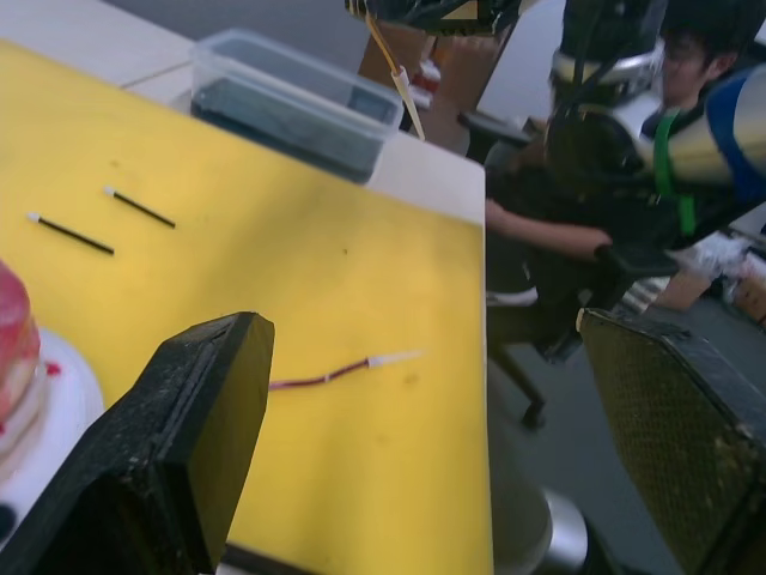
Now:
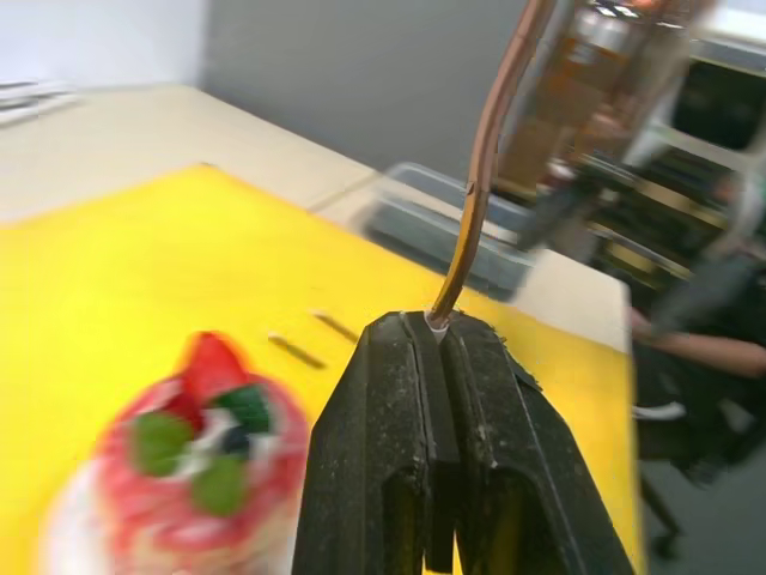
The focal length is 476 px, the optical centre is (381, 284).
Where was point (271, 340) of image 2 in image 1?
[41, 222]
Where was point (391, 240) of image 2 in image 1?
[225, 119]
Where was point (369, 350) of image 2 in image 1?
on the gripper
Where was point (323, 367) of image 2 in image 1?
[111, 251]
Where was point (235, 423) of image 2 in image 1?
out of view
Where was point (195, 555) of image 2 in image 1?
out of view
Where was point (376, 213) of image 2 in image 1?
[202, 86]
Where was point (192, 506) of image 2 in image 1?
out of view
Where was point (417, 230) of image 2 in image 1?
[253, 105]
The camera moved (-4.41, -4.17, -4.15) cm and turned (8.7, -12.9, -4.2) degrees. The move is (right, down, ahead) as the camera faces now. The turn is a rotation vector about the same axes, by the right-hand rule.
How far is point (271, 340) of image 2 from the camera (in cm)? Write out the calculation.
Match in image 1: (41, 222)
Lens distortion: small
Without the rotation = (41, 222) rotated by (-8.7, 12.9, 4.2) degrees = (187, 280)
Disparity in x = 187 - 271 = -84 px
Pixels from centre = 187 - 381 = -194 px
Depth = (focal length * move right - pixels from centre * move ahead) / disparity = (476 * (-4.41) - (-194) * (-4.15)) / (-84) = (-2099.16 - 805.1) / (-84) = -2904.26 / (-84) = 34.6 cm
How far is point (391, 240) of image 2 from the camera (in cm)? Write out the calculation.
Match in image 1: (225, 119)
Lens distortion: small
Without the rotation = (225, 119) rotated by (-8.7, 12.9, 4.2) degrees = (350, 196)
Disparity in y = 196 - 240 = -44 px
Pixels from centre = 196 - 284 = -88 px
Depth = (focal length * move down - pixels from centre * move ahead) / disparity = (476 * (-4.17) - (-88) * (-4.15)) / (-44) = (-1984.92 - 365.2) / (-44) = -2350.12 / (-44) = 53.4 cm
